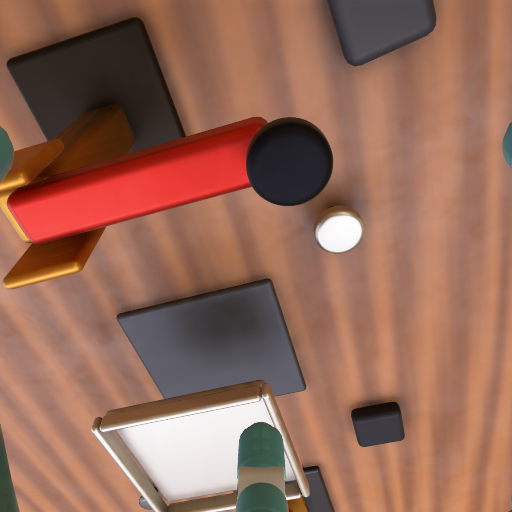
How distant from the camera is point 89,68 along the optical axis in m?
0.266

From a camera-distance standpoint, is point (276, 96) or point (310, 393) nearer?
point (276, 96)

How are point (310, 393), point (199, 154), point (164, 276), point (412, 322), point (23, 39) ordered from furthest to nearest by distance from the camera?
point (310, 393) → point (412, 322) → point (164, 276) → point (23, 39) → point (199, 154)

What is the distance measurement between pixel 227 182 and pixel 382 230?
0.204m

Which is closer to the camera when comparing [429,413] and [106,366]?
[106,366]

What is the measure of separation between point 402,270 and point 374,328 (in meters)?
0.065

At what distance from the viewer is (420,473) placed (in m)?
0.524

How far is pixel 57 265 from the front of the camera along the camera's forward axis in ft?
0.583

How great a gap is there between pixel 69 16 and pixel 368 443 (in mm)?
455

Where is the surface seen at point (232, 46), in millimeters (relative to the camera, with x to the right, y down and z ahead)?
(-14, -129, 270)

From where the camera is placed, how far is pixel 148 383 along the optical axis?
0.432 metres

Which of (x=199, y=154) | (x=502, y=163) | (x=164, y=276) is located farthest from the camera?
(x=164, y=276)

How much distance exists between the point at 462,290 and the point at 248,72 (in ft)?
0.827

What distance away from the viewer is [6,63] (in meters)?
0.266

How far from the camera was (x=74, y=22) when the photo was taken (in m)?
0.261

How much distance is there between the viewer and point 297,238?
345 mm

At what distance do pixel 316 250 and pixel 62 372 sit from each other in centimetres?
27.2

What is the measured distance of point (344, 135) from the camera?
30.1 centimetres

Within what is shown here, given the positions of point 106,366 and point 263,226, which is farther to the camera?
point 106,366

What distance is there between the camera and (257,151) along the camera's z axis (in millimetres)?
144

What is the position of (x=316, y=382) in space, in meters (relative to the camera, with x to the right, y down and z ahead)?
(0.060, 0.125, 0.435)

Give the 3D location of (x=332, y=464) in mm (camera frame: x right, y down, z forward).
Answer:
(89, 243, 511)

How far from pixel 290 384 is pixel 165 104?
280 mm
